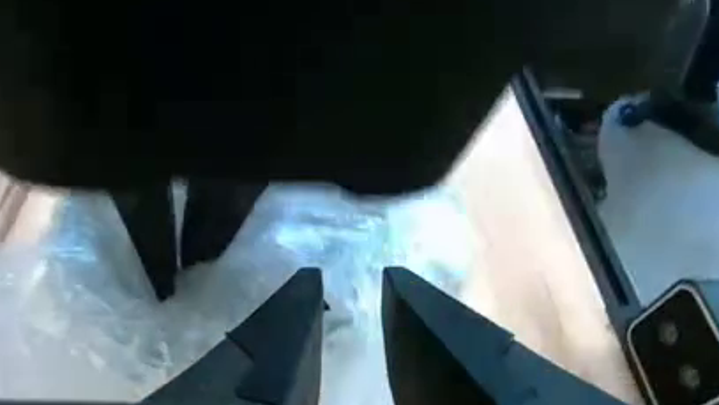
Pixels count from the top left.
Input: Point column 578, row 209 is how far from the camera? In centimetres, please. Return JSON.
Output: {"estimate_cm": 32.0}
Input: Would you say point column 419, row 404 sits under 10 cm away from the camera? Return JSON.
Output: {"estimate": true}
Input: Which is closer to where the photo was taken from, point column 647, row 214 or point column 596, row 354? Return JSON.
Output: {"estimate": "point column 596, row 354"}
Input: Need to know the nearer one: point column 302, row 352 or point column 716, row 183. Return JSON.
Output: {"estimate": "point column 302, row 352"}
Input: What's the distance from my viewpoint to point column 696, row 236? In centimetres, please. Return JSON.
Output: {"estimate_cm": 131.5}
Input: Using depth, how far is point column 578, row 209 from point column 302, row 352? In centimetres, please. Return JSON.
Output: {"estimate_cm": 27.8}
Input: Point column 696, row 236 to point column 647, row 214, how far? In centimetres, please. Return JSON.
Output: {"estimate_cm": 10.5}
